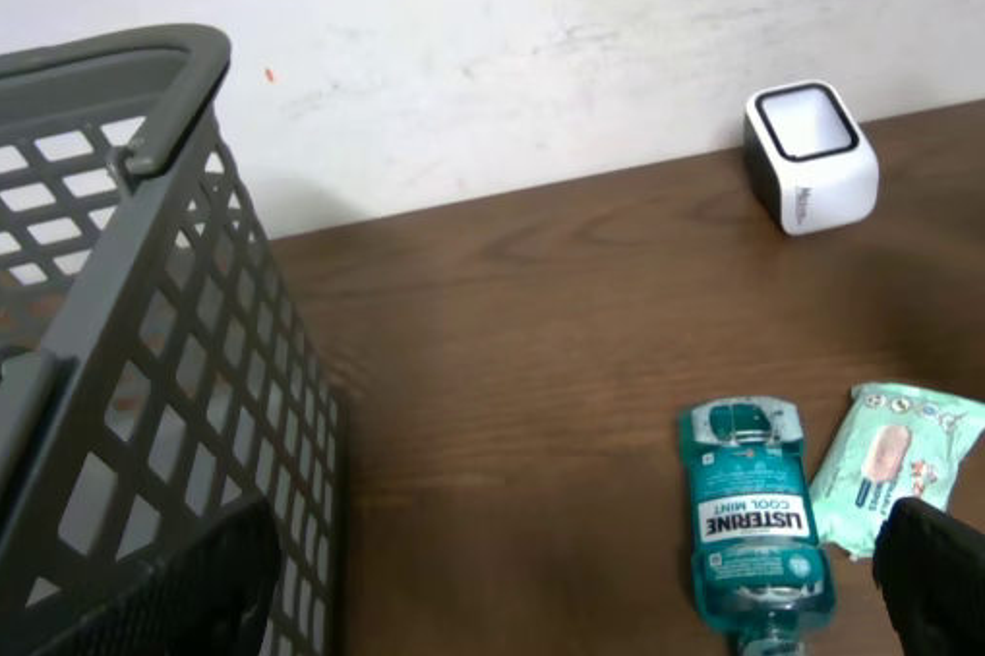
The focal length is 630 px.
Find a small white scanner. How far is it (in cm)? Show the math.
Pixel: (809, 157)
Edge pixels: (791, 83), (827, 226)
Apparent size = sqrt((827 - 791)**2 + (226 - 83)**2) = 147 px
True size ~ 13.5 cm
Distance from the camera = focal length * true size / apparent size = 630 * 13.5 / 147 = 57.9 cm
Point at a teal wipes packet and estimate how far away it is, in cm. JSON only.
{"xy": [912, 426], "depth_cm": 37.2}
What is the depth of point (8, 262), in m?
0.370
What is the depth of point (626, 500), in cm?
40.1
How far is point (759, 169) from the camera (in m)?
0.573
